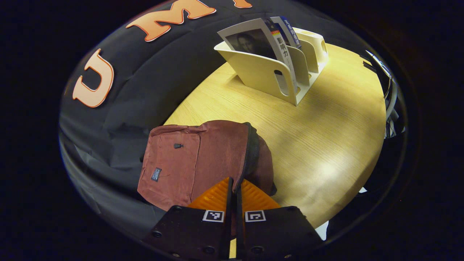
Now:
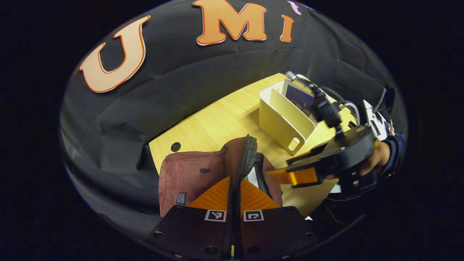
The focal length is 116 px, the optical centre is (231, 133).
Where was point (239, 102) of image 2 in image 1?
[224, 70]
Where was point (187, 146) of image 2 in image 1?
hidden
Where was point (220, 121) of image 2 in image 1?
[206, 94]
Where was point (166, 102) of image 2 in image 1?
[150, 94]
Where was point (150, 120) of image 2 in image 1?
[144, 114]
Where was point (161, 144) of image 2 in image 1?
hidden
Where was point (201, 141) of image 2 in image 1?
[189, 119]
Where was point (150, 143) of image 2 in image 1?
hidden
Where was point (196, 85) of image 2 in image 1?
[169, 69]
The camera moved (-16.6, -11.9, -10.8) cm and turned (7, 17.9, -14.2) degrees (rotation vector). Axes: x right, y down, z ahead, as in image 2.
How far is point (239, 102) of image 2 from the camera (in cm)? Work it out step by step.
Match in image 1: (224, 70)
Lens distortion: too large to triangulate
Estimated depth ≈ 65.5 cm
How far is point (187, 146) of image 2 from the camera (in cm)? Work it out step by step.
Match in image 1: hidden, so can't triangulate
Estimated depth ≈ 51.2 cm
